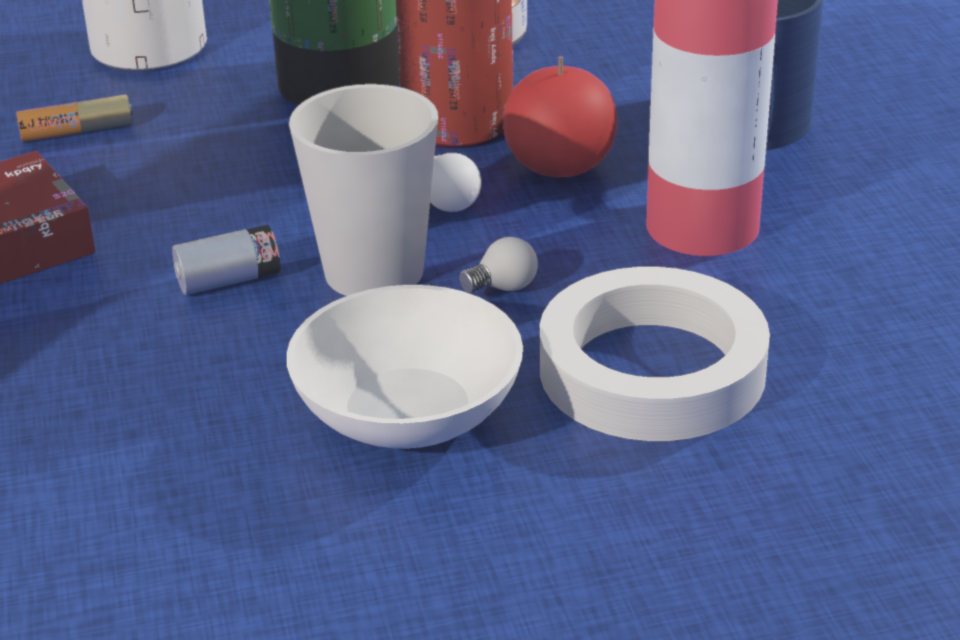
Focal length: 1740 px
The point at column 763, row 386 lies at a distance from the bulb at column 454, row 182 of about 0.215 metres.
The battery at column 226, row 259 lies at a distance from the cup at column 367, row 188 of about 0.092 metres.
The point at column 826, row 46 lies at a distance from the point at column 308, row 329 of about 0.462 metres.
The point at column 502, row 123 lies at a distance from the point at column 485, row 137 of about 0.014 metres.
